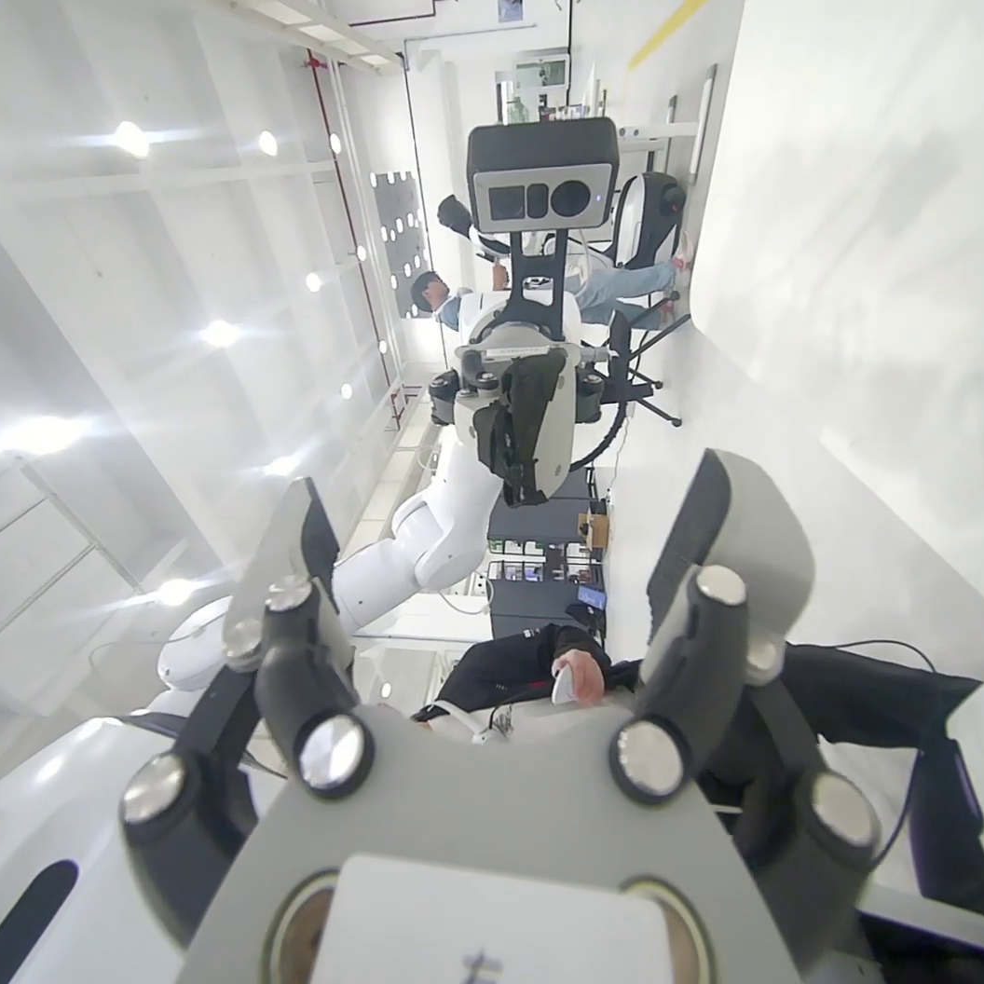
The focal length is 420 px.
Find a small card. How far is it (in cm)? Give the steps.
Position in the image: (403, 921)
Opposite edges: (328, 919), (663, 919)
Span in pixels = 663 - 328 = 335 px
True span ~ 3.5 cm
Depth = focal length * true span / span in pixels = 420 * 3.5 / 335 = 4.4 cm
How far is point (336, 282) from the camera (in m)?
5.551
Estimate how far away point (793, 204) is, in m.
0.275
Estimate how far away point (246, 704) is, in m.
0.075
